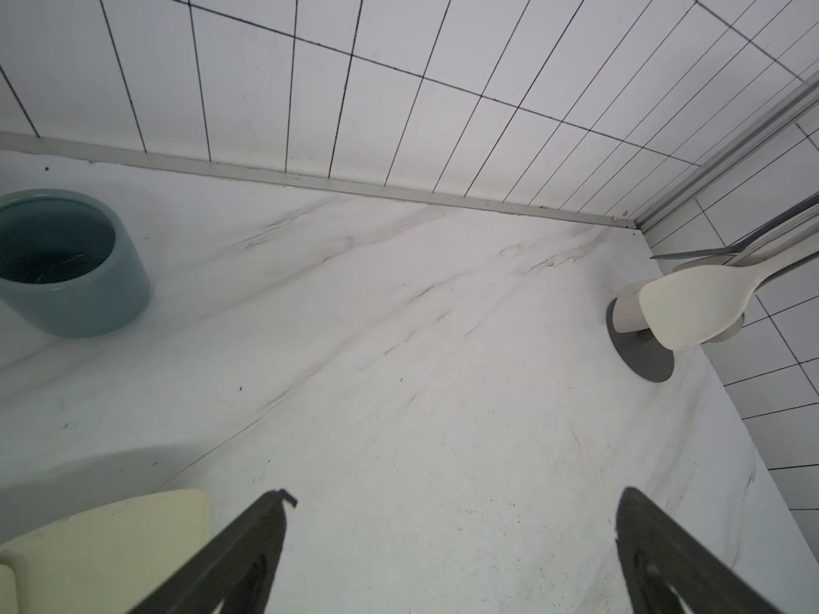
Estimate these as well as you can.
end effector lateral offset to the teal cup (cm): left: 28.6
vertical error from the gripper axis to the teal cup, wrist view (cm): up: 1.2
